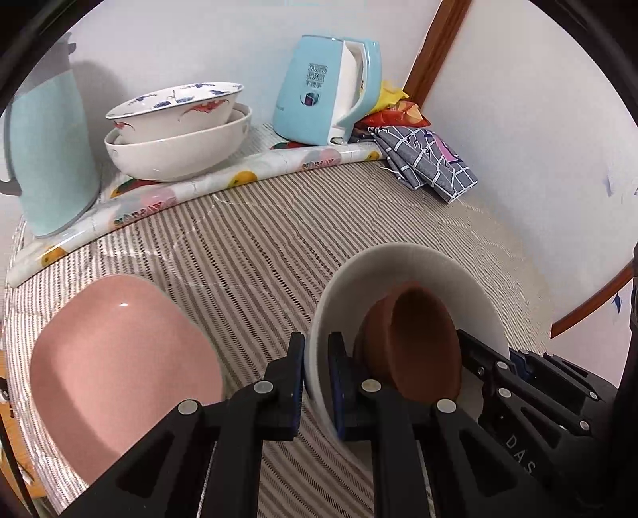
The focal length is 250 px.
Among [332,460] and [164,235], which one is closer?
[332,460]

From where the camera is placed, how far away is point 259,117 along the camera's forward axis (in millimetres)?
394

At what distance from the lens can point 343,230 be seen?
0.937 feet

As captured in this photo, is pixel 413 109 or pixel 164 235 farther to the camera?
pixel 413 109

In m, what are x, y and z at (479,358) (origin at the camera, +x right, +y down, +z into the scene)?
(0.093, 0.046, 0.110)

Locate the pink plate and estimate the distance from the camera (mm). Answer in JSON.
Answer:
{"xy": [120, 367], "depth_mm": 132}

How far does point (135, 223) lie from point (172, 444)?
24.8 cm

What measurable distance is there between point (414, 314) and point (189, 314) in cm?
16.8

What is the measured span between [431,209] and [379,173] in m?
0.110

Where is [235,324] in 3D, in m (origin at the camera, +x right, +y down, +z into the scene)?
(-0.065, 0.039, 0.190)

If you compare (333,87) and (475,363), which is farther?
(333,87)

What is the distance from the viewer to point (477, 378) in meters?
0.116

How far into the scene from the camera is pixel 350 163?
0.385m

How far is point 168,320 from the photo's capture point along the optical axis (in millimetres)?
149

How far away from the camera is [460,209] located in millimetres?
425

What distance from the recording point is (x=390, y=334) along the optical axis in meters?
0.094

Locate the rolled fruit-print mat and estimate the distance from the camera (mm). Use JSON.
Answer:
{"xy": [223, 179], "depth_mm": 254}

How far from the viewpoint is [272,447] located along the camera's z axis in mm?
144

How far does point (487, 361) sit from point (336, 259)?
0.178 m
